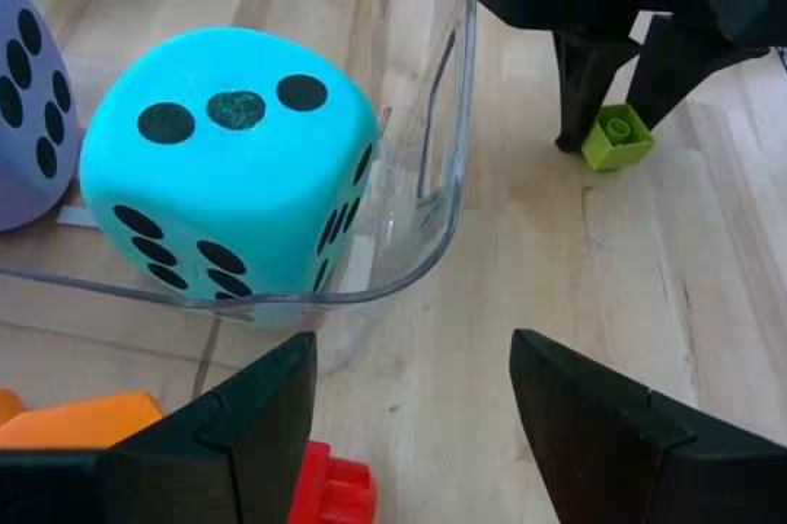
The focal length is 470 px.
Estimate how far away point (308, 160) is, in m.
0.14
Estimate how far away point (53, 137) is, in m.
0.21
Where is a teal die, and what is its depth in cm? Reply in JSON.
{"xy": [228, 184], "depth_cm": 13.5}
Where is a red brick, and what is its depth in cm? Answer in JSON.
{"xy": [328, 488], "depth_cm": 15.4}
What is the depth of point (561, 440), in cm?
8.3
